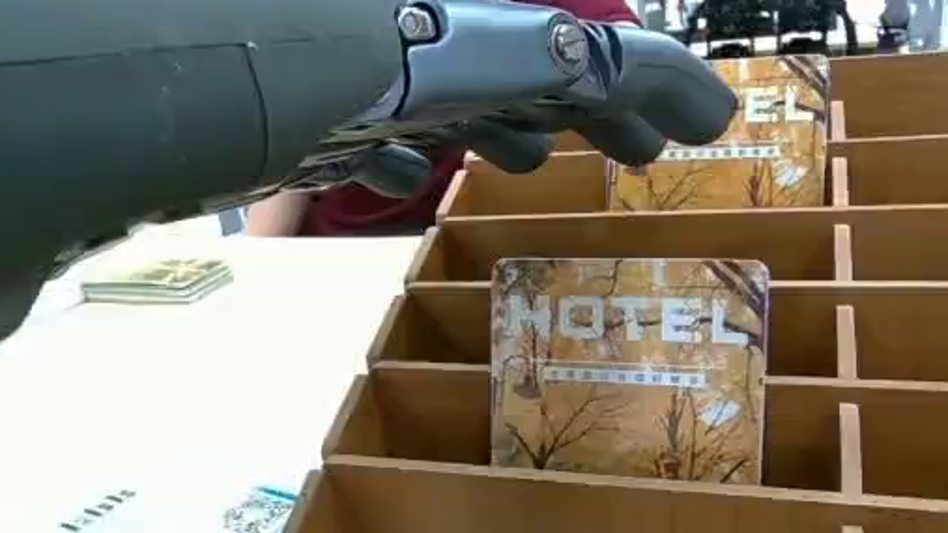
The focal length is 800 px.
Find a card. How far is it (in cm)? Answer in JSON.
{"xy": [625, 335], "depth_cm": 15.5}
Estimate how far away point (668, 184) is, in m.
0.202
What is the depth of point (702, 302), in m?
0.151
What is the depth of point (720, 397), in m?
0.150
